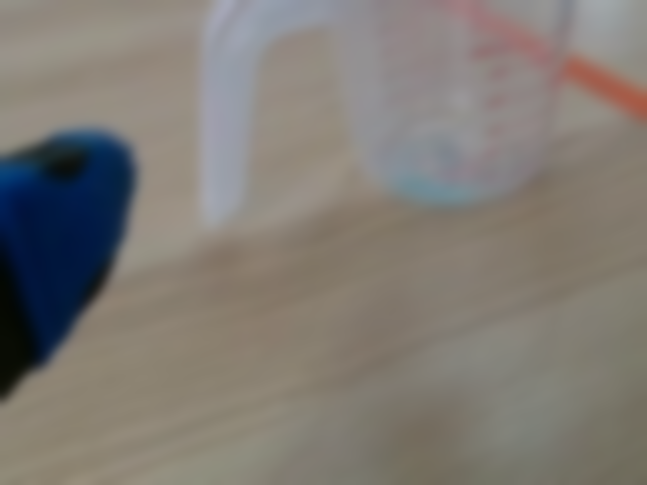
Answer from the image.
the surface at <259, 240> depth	264 millimetres.
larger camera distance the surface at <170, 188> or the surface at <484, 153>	The surface at <170, 188>.
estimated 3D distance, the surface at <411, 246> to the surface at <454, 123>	45 millimetres.
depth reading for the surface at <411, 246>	253 millimetres.
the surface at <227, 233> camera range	269 millimetres.
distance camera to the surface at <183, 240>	268 millimetres.
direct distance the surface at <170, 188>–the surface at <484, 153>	126 millimetres.
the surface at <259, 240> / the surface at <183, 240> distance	28 millimetres.
